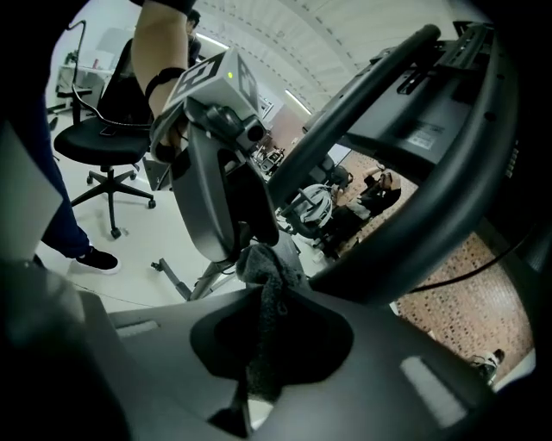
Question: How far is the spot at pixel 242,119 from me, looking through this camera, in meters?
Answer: 0.109 m.

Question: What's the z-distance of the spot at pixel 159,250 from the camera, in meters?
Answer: 0.654 m.

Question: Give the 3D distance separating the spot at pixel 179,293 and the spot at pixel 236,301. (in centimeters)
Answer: 72.3 cm.

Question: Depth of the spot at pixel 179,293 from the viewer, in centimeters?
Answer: 52.0 cm.

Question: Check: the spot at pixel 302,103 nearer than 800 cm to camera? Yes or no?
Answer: Yes.

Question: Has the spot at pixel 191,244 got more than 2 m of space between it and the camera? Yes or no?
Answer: No.

